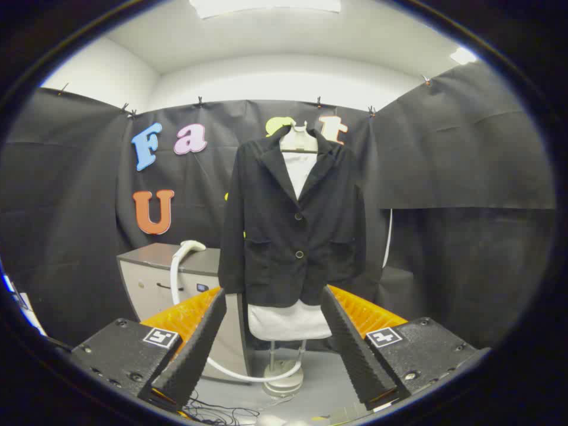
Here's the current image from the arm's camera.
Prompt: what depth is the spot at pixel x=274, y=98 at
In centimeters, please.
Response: 103.2 cm

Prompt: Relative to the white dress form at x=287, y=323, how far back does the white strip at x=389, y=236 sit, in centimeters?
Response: 47.0 cm

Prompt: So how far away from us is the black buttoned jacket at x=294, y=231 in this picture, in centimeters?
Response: 54.5 cm

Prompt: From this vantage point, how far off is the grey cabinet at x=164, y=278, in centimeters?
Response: 52.6 cm

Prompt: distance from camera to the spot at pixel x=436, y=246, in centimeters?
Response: 65.1 cm

